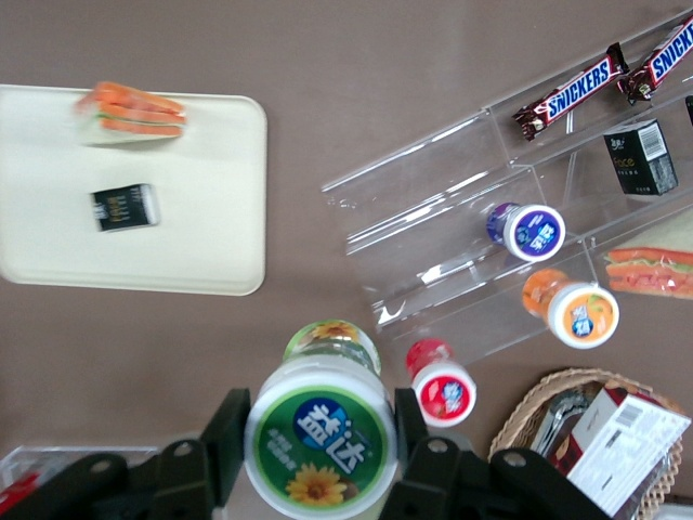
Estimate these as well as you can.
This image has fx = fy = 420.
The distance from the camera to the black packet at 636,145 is 16 in.
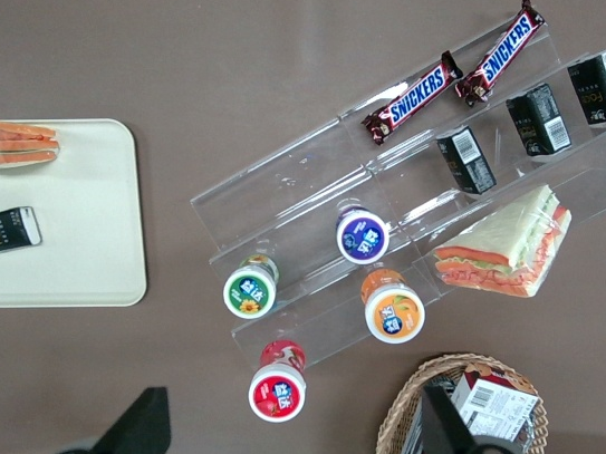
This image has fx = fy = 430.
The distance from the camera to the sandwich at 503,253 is 15 in.
